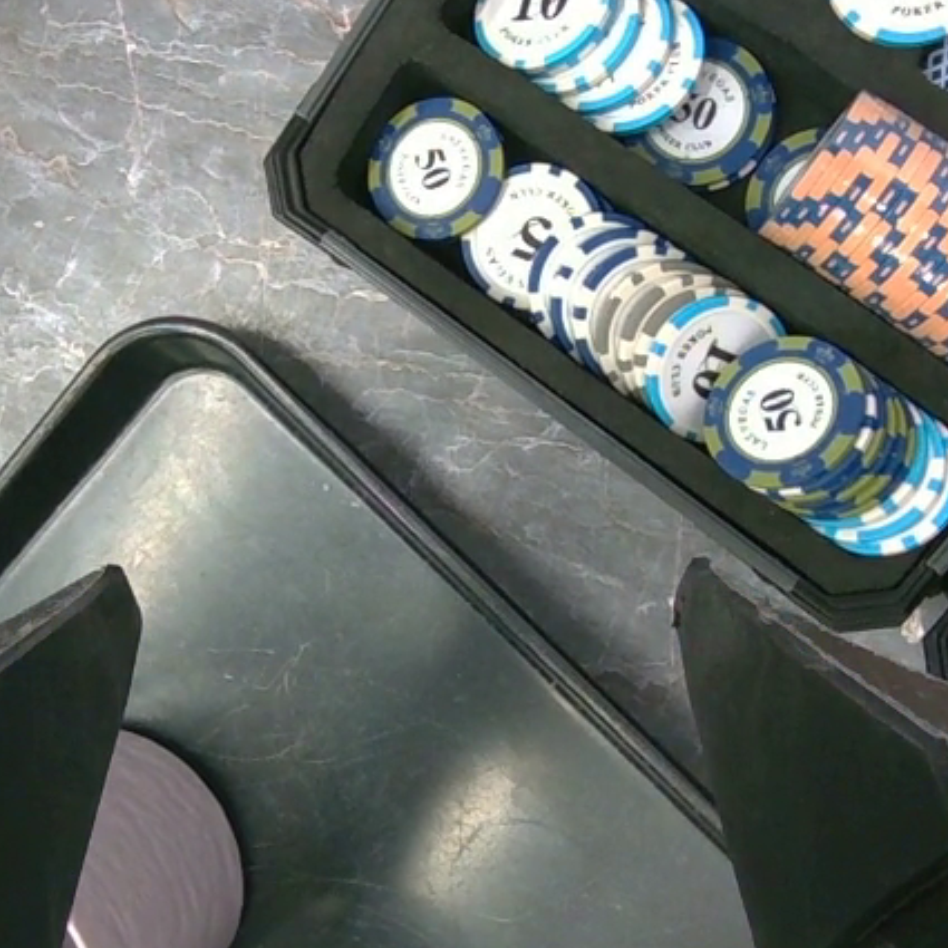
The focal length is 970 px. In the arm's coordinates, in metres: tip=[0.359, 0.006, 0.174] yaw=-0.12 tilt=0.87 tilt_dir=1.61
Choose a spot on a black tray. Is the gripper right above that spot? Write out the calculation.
Black tray: at (487, 866)
Where the gripper would land: (505, 513)
Offset right in the image ≈ -0.006 m
Offset up in the image ≈ -0.118 m
Image right, in the arm's axes = (cos(yaw), sin(yaw)) = (cos(-0.12), sin(-0.12)) = (0.993, -0.120)
Image up, in the arm's axes = (-sin(yaw), cos(yaw)) = (0.120, 0.993)
Move = offset right × image right + offset up × image up = -0.006 × (0.993, -0.120) + (-0.118) × (0.120, 0.993) = (-0.020, -0.116) m
New position = tip + move = (0.359, 0.006) + (-0.020, -0.116) = (0.339, -0.110) m
Distance to move = √((-0.020)² + (-0.116)²) = 0.118 m
Lined up (within 0.02 m)? 0.118 ≥ 0.02, so no
